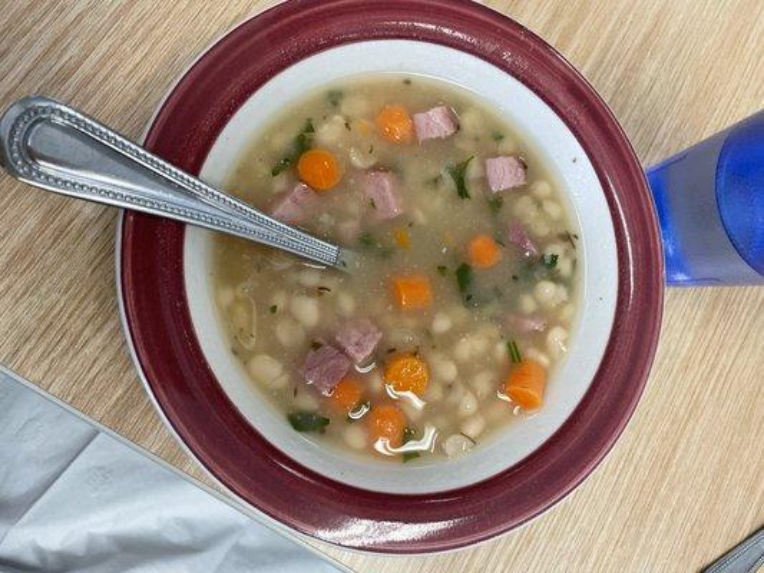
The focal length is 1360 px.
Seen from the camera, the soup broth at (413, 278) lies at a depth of 22.0 inches.
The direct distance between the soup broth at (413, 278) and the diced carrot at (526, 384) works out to 2.5 inches.
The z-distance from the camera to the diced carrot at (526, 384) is 21.8 inches.
